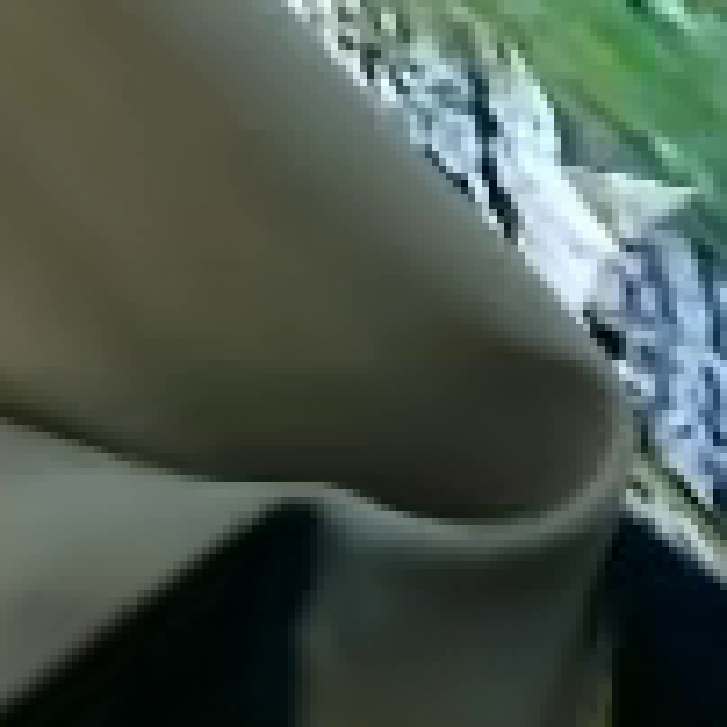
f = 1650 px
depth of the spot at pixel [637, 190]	174 mm
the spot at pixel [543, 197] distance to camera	181 mm
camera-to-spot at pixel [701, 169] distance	168 mm
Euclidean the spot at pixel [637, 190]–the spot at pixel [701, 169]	8 mm
